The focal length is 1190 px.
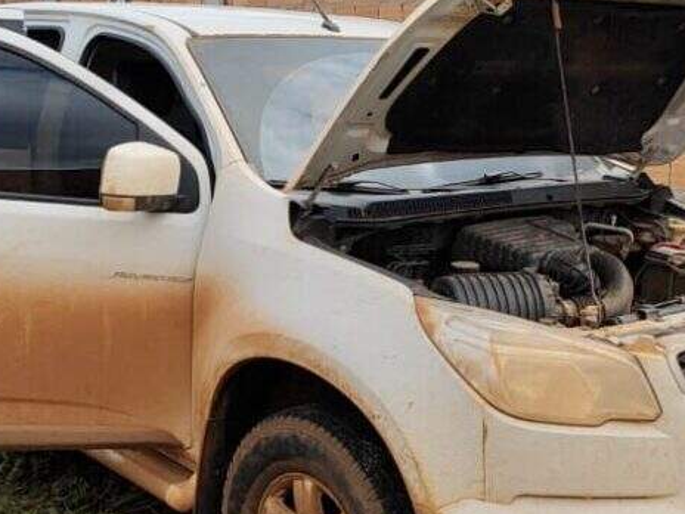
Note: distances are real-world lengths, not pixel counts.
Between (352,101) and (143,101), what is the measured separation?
1177 mm

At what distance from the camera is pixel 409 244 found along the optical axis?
3483 millimetres

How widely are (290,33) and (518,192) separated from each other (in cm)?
104

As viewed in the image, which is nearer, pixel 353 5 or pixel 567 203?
pixel 567 203

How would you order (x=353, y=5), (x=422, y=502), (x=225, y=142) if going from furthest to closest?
(x=353, y=5) → (x=225, y=142) → (x=422, y=502)

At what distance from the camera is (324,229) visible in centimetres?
315

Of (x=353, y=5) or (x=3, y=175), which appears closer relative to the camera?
(x=3, y=175)

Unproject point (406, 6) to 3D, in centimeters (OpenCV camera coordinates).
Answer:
(42, -165, 796)

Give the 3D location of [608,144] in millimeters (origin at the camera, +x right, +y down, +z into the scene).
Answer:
(876, -371, 3986)

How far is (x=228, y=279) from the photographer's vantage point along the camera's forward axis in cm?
329

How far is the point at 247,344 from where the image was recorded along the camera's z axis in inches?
124

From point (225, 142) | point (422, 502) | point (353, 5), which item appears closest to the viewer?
point (422, 502)

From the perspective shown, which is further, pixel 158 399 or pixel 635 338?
pixel 158 399

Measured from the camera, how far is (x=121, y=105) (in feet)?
11.8

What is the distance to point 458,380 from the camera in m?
2.64

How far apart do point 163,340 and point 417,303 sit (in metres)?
1.04

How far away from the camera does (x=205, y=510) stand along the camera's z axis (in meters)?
3.45

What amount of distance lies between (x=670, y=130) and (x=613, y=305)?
995 millimetres

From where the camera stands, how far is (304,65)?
13.0ft

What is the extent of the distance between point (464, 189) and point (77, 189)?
116cm

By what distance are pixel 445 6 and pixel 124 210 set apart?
107 cm

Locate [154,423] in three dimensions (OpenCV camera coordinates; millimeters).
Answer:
(-570, 503, 3562)

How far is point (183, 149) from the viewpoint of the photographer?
350 centimetres
